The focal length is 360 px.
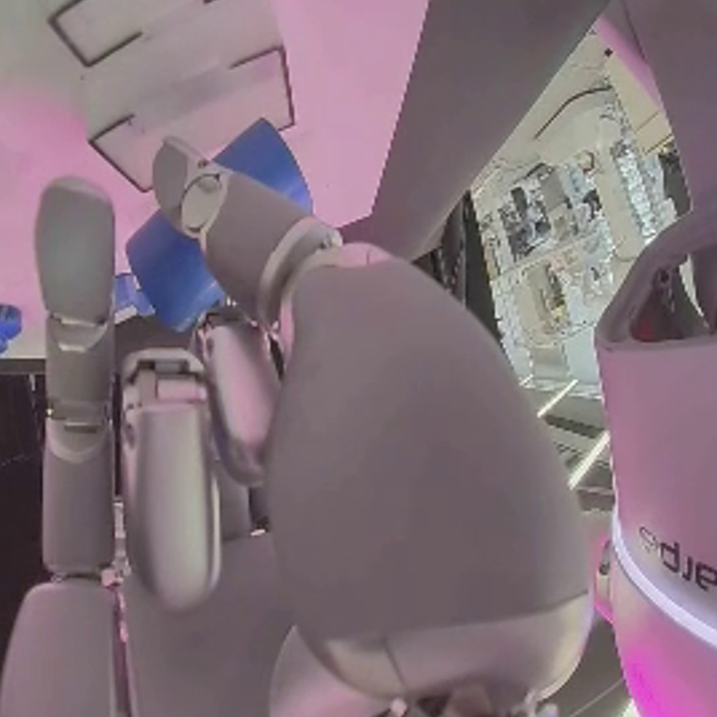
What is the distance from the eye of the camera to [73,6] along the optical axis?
49 millimetres

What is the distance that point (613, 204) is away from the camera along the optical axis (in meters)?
2.263

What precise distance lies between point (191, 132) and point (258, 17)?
4.1 centimetres

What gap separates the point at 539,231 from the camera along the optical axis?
2.996 m

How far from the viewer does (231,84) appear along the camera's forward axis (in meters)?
0.094

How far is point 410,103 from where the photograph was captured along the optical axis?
0.587ft

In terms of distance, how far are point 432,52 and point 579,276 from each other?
344.1 centimetres

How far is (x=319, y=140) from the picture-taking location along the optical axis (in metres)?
0.177

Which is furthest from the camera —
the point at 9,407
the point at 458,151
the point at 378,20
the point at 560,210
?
the point at 560,210

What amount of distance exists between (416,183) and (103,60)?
27.3 cm

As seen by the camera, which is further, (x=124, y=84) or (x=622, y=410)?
(x=622, y=410)

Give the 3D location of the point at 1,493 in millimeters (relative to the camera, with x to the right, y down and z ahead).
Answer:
(-843, 295, 577)

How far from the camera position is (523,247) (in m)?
3.142

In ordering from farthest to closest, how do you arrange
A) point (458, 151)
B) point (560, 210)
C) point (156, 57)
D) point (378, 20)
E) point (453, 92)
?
point (560, 210), point (458, 151), point (453, 92), point (378, 20), point (156, 57)

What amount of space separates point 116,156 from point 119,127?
0.012 m

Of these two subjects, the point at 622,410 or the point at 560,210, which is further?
the point at 560,210

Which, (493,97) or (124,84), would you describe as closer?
(124,84)

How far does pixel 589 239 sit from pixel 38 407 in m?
3.665

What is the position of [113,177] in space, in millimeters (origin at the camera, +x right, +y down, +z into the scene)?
(-107, -63, 126)

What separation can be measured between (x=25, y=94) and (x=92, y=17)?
42 millimetres

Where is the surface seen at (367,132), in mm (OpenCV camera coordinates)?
(7, -103, 190)

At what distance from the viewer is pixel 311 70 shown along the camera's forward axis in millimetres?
126

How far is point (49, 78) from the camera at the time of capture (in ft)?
0.227
